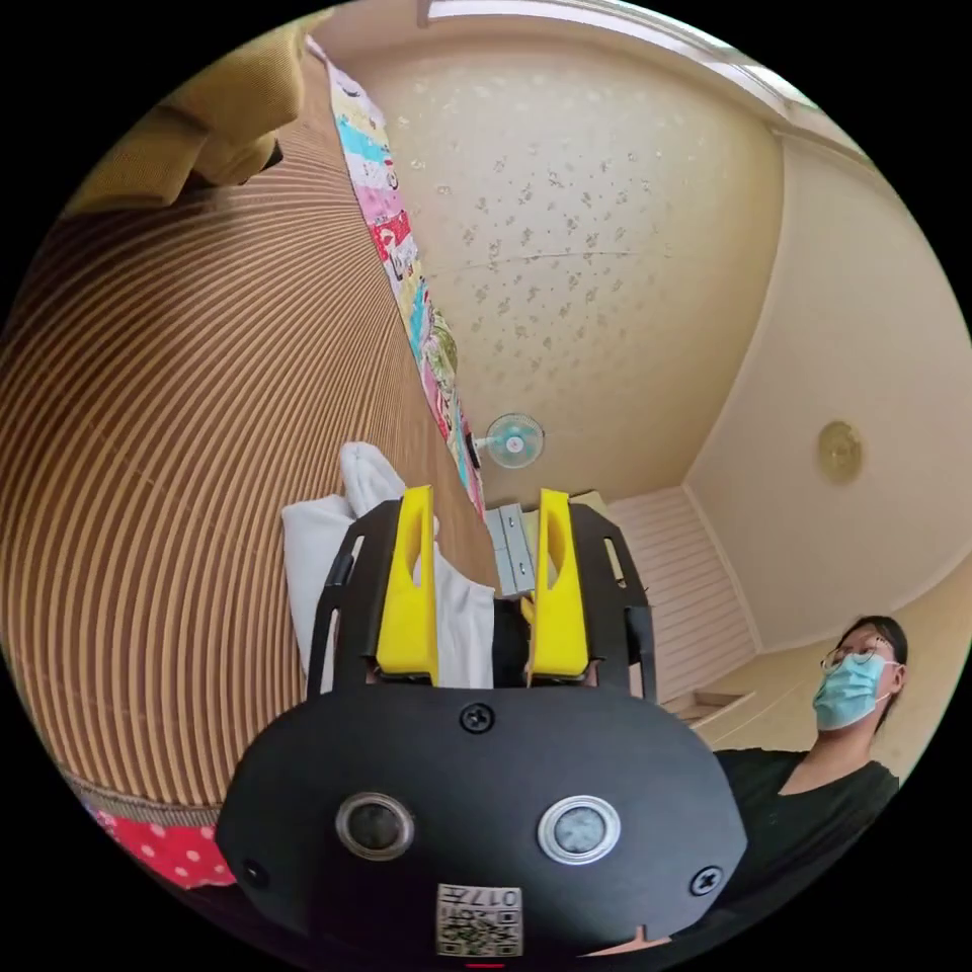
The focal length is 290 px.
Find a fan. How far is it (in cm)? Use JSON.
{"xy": [514, 440], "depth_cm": 191.5}
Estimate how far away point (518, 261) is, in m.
1.229
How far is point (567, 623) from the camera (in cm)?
7.1
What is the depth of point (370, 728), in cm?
4.2
